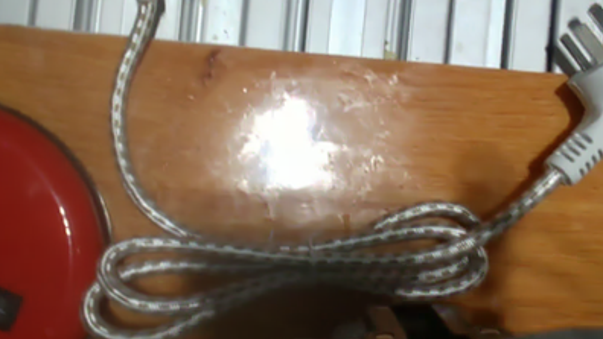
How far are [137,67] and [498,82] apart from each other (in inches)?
6.15

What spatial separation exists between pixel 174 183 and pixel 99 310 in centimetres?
6.0

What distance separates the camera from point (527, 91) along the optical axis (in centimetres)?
30.2

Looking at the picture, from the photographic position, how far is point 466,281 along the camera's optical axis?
0.946 ft

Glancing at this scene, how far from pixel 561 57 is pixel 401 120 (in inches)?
3.02

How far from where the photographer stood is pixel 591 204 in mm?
302

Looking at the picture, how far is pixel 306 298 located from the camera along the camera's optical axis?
29.2cm

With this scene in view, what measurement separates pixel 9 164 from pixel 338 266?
0.440 feet

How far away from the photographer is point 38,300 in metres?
0.261

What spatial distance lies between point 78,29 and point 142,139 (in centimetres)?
5.6

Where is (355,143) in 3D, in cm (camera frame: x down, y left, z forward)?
(-1.1, -2.3, 29.7)

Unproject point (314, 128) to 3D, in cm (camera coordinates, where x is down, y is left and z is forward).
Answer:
(-1.8, -0.6, 29.6)

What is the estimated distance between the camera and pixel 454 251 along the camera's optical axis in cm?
27.4

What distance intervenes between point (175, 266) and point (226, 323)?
1.39 inches

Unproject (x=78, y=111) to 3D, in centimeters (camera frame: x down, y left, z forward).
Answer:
(-2.4, 9.4, 29.0)

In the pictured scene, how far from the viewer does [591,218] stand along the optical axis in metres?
0.301

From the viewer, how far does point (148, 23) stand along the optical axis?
27.9 centimetres

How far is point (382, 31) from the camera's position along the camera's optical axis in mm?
303
